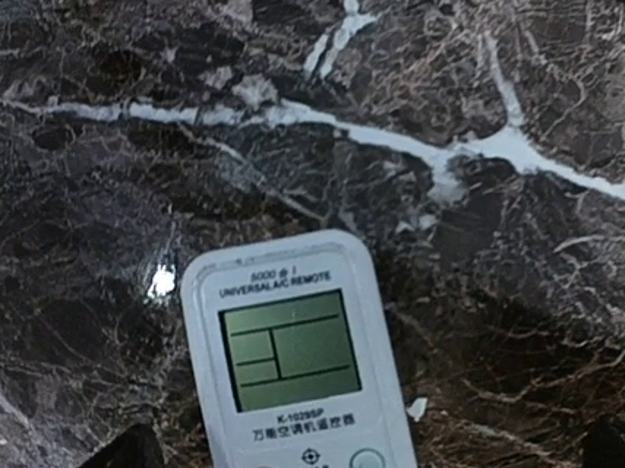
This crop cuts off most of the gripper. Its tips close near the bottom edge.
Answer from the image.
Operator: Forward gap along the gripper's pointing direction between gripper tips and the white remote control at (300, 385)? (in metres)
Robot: Looks like 0.021 metres.
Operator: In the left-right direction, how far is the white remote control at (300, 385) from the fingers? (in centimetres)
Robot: Probably 1.8 centimetres to the left.
